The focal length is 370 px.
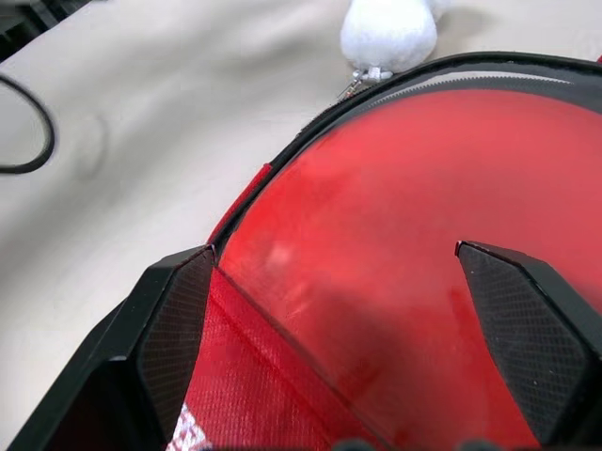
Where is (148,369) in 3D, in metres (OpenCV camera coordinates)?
(-0.025, 0.025, 0.063)

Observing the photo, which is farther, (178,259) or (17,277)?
(17,277)

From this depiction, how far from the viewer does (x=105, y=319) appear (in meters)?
0.07

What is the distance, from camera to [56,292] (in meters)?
0.23

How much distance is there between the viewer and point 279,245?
0.16m

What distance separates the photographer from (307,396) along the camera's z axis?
0.381ft

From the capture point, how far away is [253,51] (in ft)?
1.06

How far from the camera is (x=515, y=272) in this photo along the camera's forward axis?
7.7 centimetres

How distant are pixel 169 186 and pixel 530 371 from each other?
0.23m

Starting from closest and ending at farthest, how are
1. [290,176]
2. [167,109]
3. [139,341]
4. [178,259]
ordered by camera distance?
[139,341]
[178,259]
[290,176]
[167,109]

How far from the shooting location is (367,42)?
8.89 inches

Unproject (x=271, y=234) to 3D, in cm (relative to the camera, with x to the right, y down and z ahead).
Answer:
(-1.0, 0.5, 16.9)

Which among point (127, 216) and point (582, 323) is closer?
point (582, 323)

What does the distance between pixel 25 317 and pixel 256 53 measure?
260 millimetres

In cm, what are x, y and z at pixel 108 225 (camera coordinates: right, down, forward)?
(-12.5, 0.0, 24.9)

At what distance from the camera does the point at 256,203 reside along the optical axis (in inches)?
7.32

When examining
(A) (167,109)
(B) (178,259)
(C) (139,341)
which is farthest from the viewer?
(A) (167,109)

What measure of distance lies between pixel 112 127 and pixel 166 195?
0.12 m

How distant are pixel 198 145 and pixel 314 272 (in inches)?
6.30

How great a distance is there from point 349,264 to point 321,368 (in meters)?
0.04

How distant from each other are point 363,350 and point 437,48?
0.664 feet

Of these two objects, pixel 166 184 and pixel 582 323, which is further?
pixel 166 184

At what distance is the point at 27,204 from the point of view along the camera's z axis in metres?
0.29
